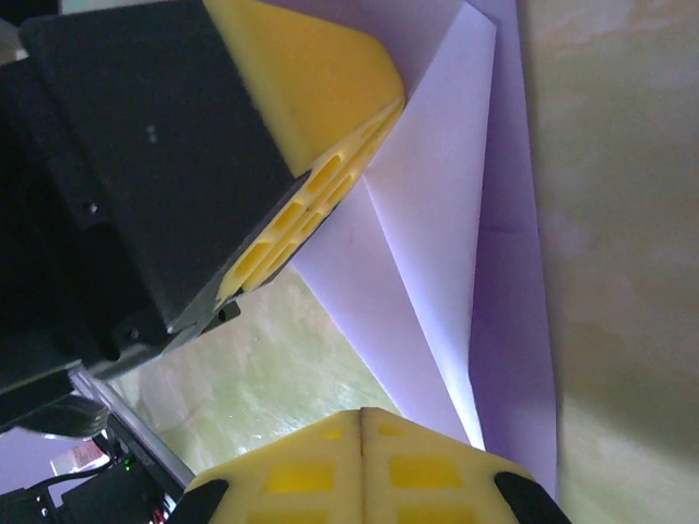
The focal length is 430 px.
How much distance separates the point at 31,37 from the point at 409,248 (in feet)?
0.29

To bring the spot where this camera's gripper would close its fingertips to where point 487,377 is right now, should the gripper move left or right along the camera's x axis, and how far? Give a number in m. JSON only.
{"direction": "right", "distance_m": 0.033}

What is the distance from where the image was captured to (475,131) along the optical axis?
0.307 ft

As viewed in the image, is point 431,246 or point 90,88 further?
point 431,246

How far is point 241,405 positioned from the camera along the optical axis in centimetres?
21.8

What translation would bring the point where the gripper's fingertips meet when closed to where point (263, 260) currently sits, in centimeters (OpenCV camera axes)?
(-2.2, -3.7, 0.6)

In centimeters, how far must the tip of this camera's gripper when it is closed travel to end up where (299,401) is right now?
9.0

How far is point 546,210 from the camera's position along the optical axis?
0.09 metres

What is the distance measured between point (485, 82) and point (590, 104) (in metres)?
0.02

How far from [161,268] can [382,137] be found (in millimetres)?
61

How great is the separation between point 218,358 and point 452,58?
185mm

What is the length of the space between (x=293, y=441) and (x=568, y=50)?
0.285 feet

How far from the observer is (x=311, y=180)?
0.259 ft

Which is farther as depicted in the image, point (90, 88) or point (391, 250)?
point (391, 250)

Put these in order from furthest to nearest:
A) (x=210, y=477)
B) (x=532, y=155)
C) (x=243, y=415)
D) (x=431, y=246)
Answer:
1. (x=243, y=415)
2. (x=431, y=246)
3. (x=532, y=155)
4. (x=210, y=477)

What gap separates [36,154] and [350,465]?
0.07 metres

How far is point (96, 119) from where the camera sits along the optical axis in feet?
0.23

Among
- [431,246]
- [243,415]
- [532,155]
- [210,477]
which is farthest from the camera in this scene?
[243,415]

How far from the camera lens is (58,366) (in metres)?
0.08

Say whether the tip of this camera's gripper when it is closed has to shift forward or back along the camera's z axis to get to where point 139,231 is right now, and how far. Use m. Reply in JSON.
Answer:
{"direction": "back", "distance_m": 0.020}

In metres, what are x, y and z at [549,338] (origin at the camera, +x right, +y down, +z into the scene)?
(0.044, 0.017, 0.095)

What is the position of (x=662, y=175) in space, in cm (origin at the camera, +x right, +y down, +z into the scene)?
(5.4, -1.5, 7.3)

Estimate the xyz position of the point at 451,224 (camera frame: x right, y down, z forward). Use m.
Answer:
(0.024, -0.009, 0.104)

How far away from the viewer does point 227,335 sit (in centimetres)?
20.7

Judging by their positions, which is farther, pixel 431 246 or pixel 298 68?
pixel 431 246

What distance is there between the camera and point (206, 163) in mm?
72

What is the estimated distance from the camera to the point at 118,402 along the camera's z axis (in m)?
0.42
